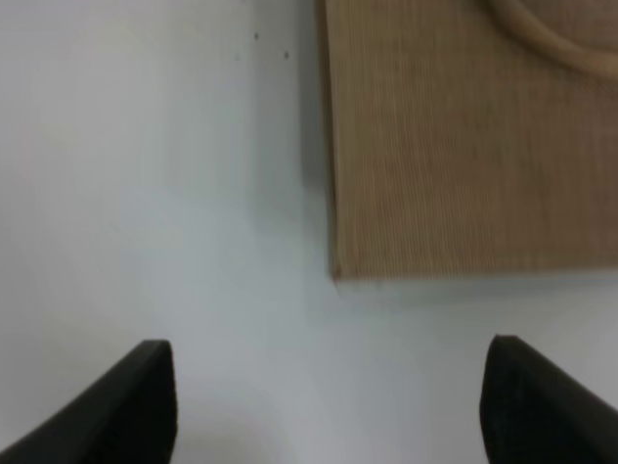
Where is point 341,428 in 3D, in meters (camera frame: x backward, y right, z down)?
(-0.396, 0.022, 0.131)

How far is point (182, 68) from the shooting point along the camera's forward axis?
0.412 m

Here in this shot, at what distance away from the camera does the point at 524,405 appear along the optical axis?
103mm

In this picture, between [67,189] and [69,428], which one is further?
[67,189]

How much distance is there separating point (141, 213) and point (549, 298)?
28.3 cm

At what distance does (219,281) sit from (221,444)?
4.22 inches

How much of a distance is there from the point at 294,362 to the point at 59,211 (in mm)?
187

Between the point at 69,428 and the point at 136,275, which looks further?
the point at 136,275

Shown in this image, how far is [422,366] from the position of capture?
40.0 cm

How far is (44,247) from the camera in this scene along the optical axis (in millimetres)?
398

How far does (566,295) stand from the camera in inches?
16.04

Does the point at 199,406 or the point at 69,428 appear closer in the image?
the point at 69,428

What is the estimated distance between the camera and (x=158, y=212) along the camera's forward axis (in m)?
0.403

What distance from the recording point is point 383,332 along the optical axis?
401mm

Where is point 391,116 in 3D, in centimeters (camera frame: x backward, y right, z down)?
(-36.2, 5.0, -7.0)

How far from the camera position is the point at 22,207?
40.0 cm

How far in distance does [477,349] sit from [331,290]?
10.7 centimetres
